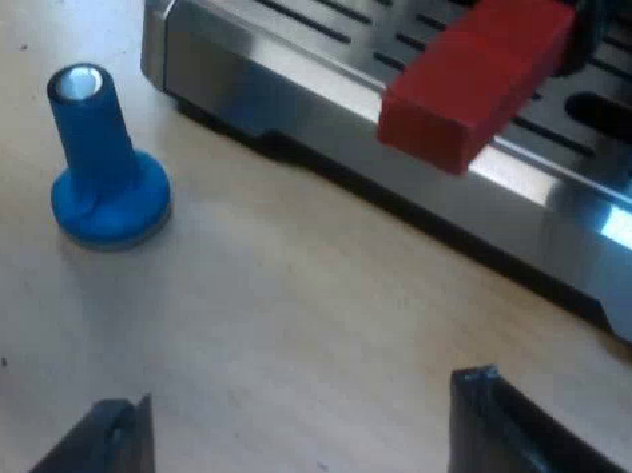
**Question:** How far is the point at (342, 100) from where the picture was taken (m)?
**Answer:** Estimated at 0.332 metres.

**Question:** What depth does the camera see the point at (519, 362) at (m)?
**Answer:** It's 0.315 metres away.

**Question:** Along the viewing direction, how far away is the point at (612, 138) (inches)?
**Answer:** Around 12.2 inches.

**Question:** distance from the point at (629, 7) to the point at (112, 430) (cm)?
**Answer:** I get 32.7 centimetres.

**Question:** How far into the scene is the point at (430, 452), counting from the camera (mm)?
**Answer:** Roughly 292 millimetres from the viewpoint.

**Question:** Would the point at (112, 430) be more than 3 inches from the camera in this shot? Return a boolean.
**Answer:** True

